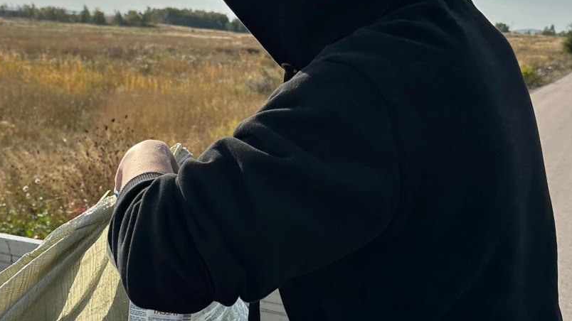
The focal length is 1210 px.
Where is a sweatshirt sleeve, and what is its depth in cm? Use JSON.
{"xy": [262, 198], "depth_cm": 129.8}
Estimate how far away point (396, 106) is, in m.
1.31
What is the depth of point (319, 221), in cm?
130.6
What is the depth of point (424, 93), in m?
1.32
